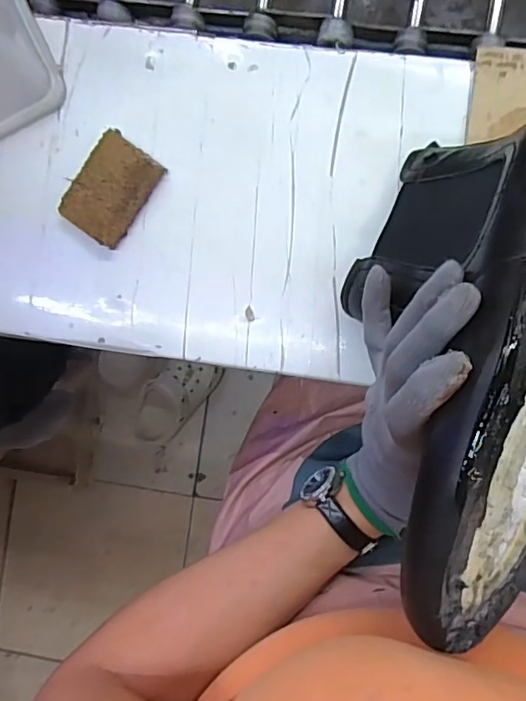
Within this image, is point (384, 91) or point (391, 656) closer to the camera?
point (391, 656)

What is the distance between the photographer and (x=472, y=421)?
0.200 meters

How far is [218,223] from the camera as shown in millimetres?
397

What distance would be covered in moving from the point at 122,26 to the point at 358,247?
9.37 inches

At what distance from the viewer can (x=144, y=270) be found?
0.407 meters

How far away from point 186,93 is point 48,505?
116.7 cm

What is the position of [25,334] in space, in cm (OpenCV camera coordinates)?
(-17.6, -1.2, 42.7)

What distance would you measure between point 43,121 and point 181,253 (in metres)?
0.146

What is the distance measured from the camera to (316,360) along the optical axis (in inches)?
14.91

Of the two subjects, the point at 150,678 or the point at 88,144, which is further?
the point at 88,144

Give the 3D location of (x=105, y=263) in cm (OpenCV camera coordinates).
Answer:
(-11.4, -6.4, 41.1)

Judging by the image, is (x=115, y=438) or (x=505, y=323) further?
(x=115, y=438)

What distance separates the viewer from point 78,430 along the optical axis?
1.261 metres

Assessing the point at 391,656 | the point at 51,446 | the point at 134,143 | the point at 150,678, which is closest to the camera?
the point at 391,656

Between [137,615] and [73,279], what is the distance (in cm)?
23.6

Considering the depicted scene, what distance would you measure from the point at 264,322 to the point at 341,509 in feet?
0.462

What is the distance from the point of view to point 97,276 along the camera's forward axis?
411 mm

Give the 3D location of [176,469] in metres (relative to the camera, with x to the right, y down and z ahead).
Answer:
(-0.196, 0.274, 1.279)

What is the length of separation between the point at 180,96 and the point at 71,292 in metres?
0.164

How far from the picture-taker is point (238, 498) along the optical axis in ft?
1.537

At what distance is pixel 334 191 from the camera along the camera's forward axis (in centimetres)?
38.2

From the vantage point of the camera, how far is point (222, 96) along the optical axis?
398 millimetres

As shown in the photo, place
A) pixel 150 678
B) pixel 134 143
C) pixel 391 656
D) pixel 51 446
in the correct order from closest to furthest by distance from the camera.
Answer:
pixel 391 656 → pixel 150 678 → pixel 134 143 → pixel 51 446
